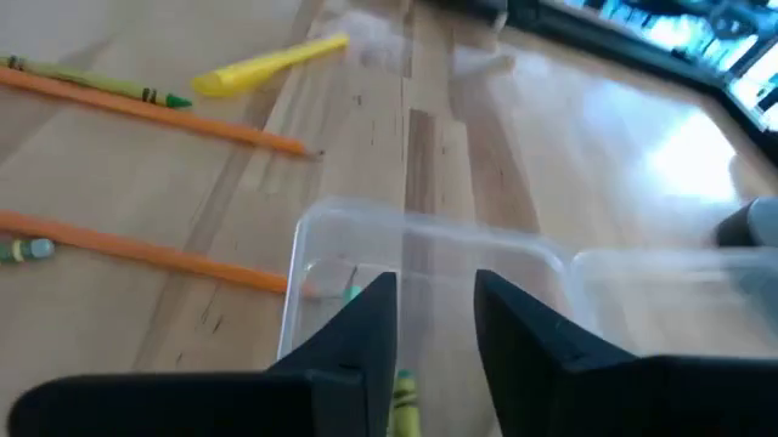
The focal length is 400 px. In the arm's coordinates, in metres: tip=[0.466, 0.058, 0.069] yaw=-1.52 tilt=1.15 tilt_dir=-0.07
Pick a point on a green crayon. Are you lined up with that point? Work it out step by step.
Green crayon: pixel (130, 90)
Spot straight below the gripper: (377, 383)
Gap right in the image ≈ -0.146 m
Gap up in the image ≈ 0.135 m
Image right, in the arm's axes = (cos(yaw), sin(yaw)) = (cos(-1.52), sin(-1.52)) = (0.051, -0.999)
Image up, in the arm's axes = (-sin(yaw), cos(yaw)) = (0.999, 0.051)
Move = gap right * image right + gap up * image up = -0.146 * (0.051, -0.999) + 0.135 * (0.999, 0.051) = (0.127, 0.153) m
Target = tip + move = (0.466, 0.058) + (0.127, 0.153) = (0.593, 0.211) m
Length of the move = sqrt(0.127^2 + 0.153^2) = 0.199 m
Lined up (within 0.02 m)? 0.199 >= 0.02, so no
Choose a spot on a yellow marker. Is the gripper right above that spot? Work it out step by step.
Yellow marker: pixel (236, 78)
Spot straight below the gripper: (377, 383)
Gap right in the image ≈ -0.100 m
Gap up in the image ≈ 0.166 m
Image right, in the arm's axes = (cos(yaw), sin(yaw)) = (cos(-1.52), sin(-1.52)) = (0.051, -0.999)
Image up, in the arm's axes = (-sin(yaw), cos(yaw)) = (0.999, 0.051)
Move = gap right * image right + gap up * image up = -0.100 * (0.051, -0.999) + 0.166 * (0.999, 0.051) = (0.161, 0.108) m
Target = tip + move = (0.466, 0.058) + (0.161, 0.108) = (0.627, 0.166) m
Length of the move = sqrt(0.161^2 + 0.108^2) = 0.194 m
Lined up (within 0.02 m)? 0.194 >= 0.02, so no
